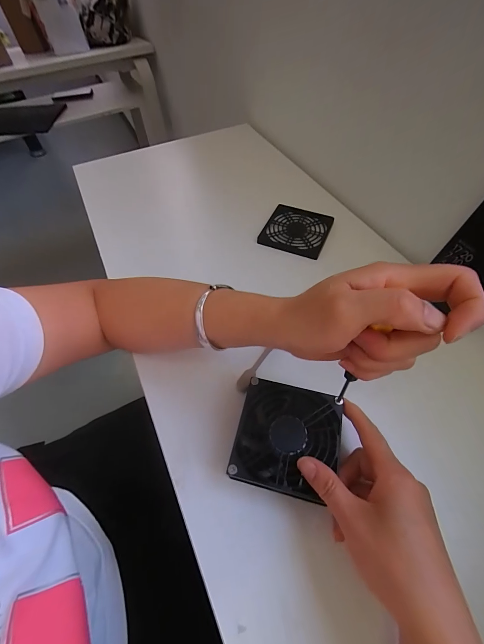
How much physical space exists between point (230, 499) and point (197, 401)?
0.324 ft

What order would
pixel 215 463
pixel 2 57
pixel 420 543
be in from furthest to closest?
pixel 2 57 → pixel 215 463 → pixel 420 543

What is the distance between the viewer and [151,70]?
45.14 inches

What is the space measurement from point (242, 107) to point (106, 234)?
2.967ft

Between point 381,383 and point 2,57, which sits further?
point 2,57

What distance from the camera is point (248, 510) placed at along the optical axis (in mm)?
259

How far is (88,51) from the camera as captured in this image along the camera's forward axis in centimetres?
103.6

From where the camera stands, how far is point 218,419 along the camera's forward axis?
30.6 cm

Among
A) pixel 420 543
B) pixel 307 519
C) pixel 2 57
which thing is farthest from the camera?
pixel 2 57

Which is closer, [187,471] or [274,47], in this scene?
[187,471]

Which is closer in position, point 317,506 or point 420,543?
point 420,543

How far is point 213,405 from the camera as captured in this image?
12.36 inches

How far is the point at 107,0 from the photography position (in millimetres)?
954

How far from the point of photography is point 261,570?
239mm

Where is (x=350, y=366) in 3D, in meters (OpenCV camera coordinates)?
(0.076, 0.032, 0.206)

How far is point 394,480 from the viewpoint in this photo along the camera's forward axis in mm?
211

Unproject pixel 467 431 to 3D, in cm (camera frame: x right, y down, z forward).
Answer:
(23.2, 11.3, 30.2)

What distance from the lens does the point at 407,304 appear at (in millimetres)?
157

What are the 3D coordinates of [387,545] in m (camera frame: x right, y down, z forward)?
(0.093, 0.144, 0.188)

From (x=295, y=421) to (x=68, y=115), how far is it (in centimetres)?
152.5

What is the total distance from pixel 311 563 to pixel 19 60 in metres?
1.568

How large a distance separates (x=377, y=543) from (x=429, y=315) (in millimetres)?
152

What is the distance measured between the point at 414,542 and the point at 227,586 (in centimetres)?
14.6
